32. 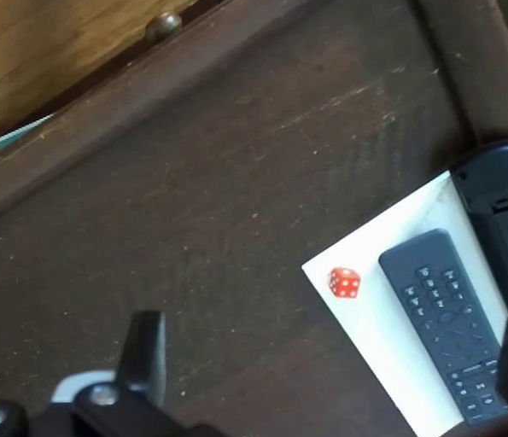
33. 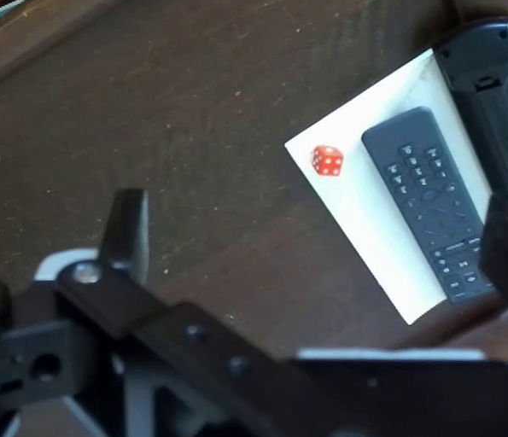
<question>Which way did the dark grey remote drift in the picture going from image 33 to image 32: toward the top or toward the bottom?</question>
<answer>Toward the bottom</answer>
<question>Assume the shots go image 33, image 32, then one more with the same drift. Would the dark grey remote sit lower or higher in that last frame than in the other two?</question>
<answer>Lower</answer>
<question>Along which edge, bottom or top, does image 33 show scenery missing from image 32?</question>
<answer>Bottom</answer>
